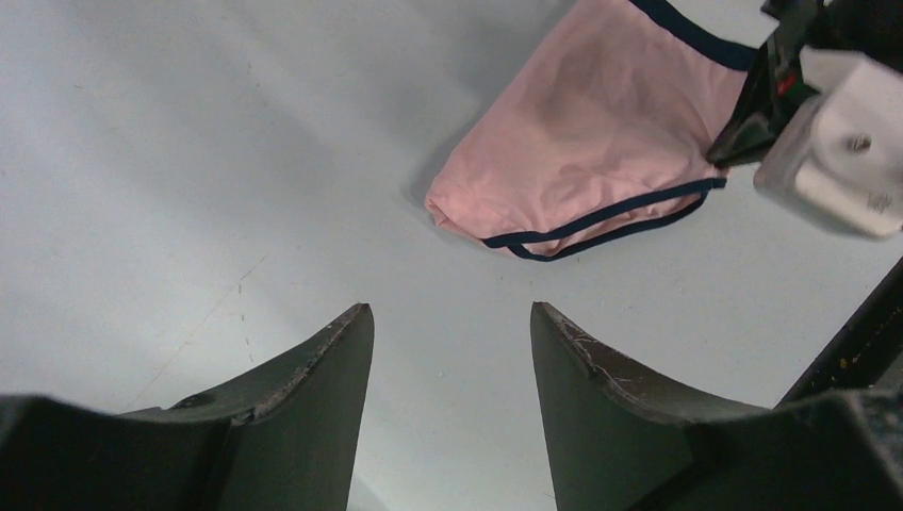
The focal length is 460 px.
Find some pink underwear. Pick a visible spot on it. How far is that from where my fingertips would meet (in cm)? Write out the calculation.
Where the fingertips would meet: at (449, 314), depth ≈ 14.9 cm
Pink underwear: at (575, 170), depth ≈ 31.5 cm
Ahead = object depth − fingertip depth = 31.5 − 14.9 = 16.6 cm
Right of the fingertips ≈ 8.5 cm
Down from the fingertips ≈ -7.8 cm
Total distance = √(ahead² + right² + down²) = √(16.6² + 8.5² + (-7.8)²) = 20.2 cm
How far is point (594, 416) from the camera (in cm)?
8.2
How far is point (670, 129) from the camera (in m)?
0.320
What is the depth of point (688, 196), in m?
0.312
